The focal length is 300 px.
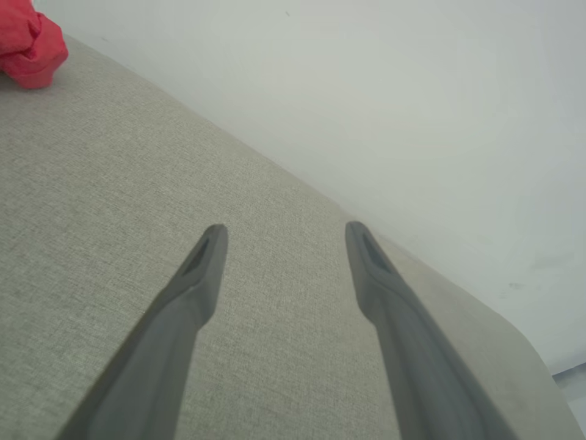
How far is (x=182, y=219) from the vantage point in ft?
0.87

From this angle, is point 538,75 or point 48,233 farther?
point 538,75

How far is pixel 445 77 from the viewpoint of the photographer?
1.702 feet

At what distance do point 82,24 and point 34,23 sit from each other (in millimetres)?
394

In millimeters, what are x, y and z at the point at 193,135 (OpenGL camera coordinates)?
(-124, 105, -368)

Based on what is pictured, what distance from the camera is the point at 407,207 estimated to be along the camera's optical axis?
681mm

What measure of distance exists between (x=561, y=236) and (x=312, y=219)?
27.32 inches

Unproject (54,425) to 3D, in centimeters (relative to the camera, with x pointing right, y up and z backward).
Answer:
(-11.8, -10.2, -14.5)

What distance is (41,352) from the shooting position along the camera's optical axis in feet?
0.52

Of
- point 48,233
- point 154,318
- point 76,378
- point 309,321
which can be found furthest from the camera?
point 309,321

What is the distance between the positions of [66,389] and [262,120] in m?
0.53

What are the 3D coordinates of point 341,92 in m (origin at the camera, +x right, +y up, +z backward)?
(0.092, 0.242, -0.553)

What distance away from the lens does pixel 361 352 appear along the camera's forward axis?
0.28 m

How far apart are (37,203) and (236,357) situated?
175 mm

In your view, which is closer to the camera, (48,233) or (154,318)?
(154,318)

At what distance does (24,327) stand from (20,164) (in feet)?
0.41

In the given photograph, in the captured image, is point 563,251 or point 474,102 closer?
point 474,102

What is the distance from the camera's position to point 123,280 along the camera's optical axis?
0.20m

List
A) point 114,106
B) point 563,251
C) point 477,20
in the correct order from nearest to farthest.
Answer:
1. point 114,106
2. point 477,20
3. point 563,251

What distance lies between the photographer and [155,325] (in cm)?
6.8

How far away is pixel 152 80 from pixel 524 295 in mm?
1074

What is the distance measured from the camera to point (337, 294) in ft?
1.03

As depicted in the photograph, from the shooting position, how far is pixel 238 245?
284 millimetres
